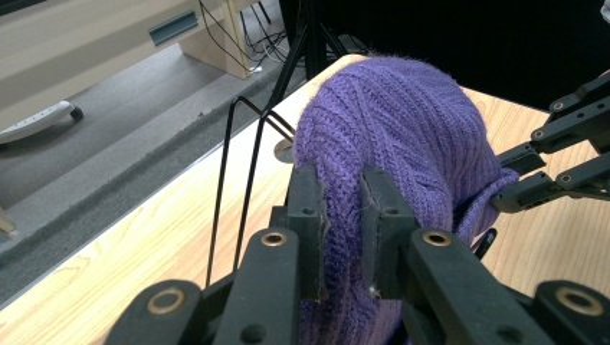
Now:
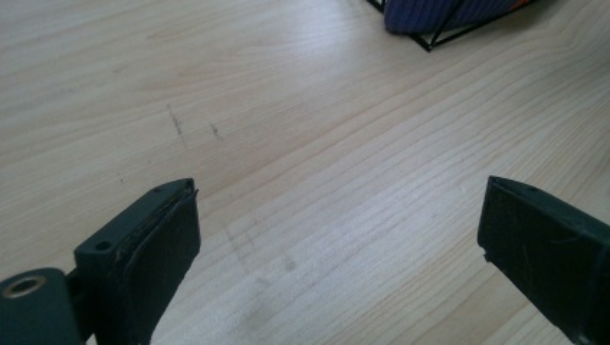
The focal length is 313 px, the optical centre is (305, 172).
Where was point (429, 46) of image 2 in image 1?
out of view
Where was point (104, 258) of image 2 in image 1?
on the gripper
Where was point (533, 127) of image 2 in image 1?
out of view
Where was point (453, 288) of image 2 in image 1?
out of view
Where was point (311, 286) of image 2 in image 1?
out of view
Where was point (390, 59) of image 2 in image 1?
out of view
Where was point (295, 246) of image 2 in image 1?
out of view
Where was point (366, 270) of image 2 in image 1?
out of view
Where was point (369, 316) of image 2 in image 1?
out of view
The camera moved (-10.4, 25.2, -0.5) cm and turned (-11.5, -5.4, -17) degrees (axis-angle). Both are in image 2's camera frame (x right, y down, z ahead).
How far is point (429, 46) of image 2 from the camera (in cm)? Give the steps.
Match in image 1: out of view, so can't triangulate
Depth by eye ≈ 24.9 cm
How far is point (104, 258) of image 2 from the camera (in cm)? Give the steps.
Match in image 1: it moves with the camera, so can't triangulate
Depth by eye ≈ 5.8 cm
